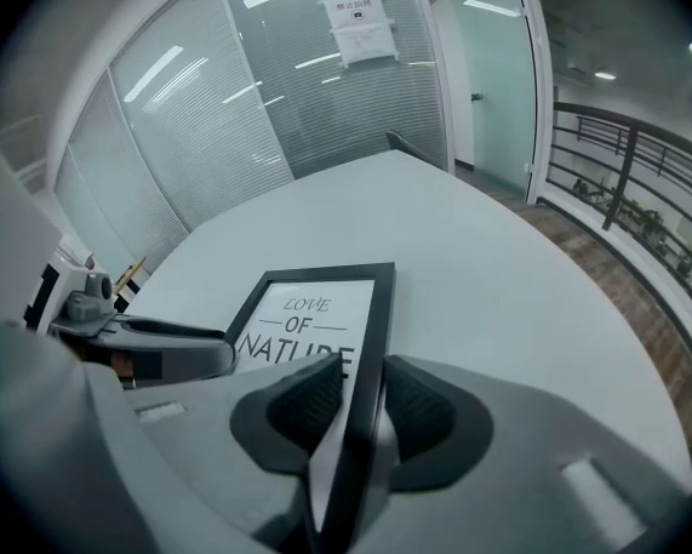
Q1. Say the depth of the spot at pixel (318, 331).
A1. The spot at pixel (318, 331) sits about 14.2 cm away.

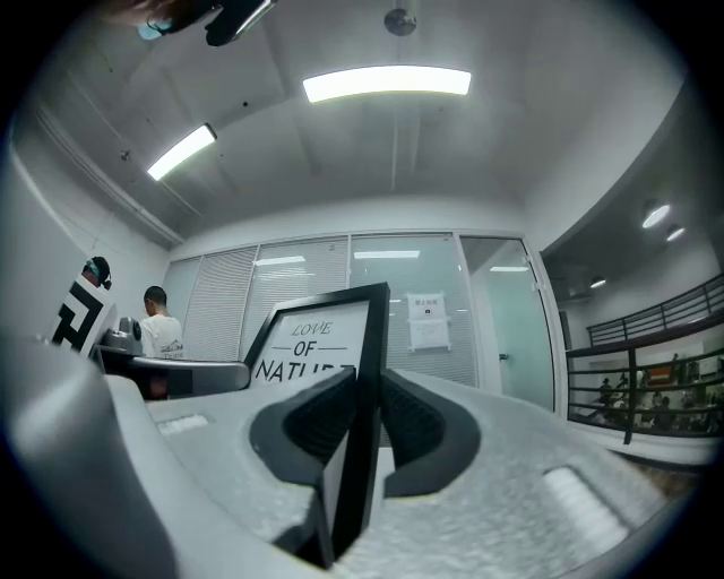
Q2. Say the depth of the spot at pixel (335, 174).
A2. The spot at pixel (335, 174) sits about 212.3 cm away.

